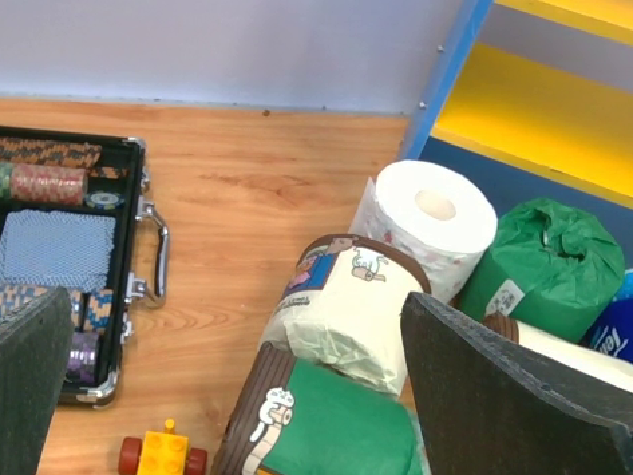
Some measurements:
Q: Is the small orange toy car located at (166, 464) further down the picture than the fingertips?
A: Yes
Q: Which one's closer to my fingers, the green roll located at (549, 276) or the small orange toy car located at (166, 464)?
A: The small orange toy car
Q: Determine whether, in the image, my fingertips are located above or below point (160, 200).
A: Below
